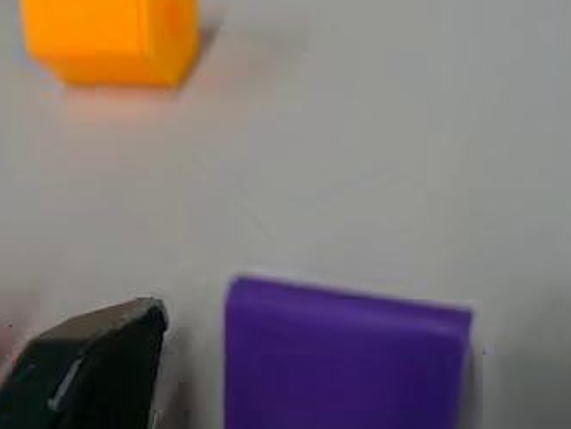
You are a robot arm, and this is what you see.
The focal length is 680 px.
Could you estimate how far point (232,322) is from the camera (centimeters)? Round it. Point (232,322) sits about 8cm away.
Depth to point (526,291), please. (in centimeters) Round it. About 11cm from the camera.
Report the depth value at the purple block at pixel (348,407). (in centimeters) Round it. I'd say 8cm.
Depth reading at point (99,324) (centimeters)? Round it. Its depth is about 9cm.
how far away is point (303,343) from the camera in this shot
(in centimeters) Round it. 8cm.
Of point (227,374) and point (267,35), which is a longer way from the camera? Point (267,35) is the farther one.
